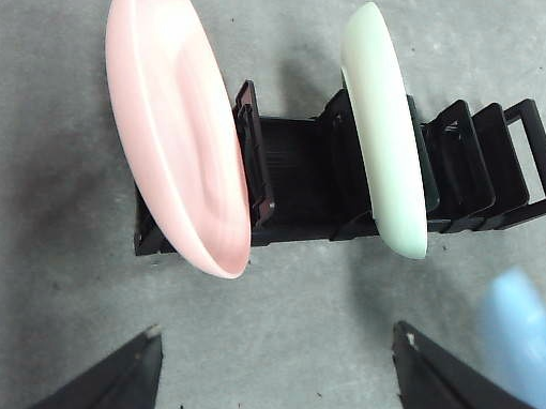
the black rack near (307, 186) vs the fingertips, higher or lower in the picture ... Higher
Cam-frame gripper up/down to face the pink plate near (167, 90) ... Up
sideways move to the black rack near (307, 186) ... 25 mm right
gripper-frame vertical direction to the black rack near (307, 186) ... Down
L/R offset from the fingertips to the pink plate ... 76 mm left
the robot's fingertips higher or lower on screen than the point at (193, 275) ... Lower
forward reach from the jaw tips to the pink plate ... 233 mm
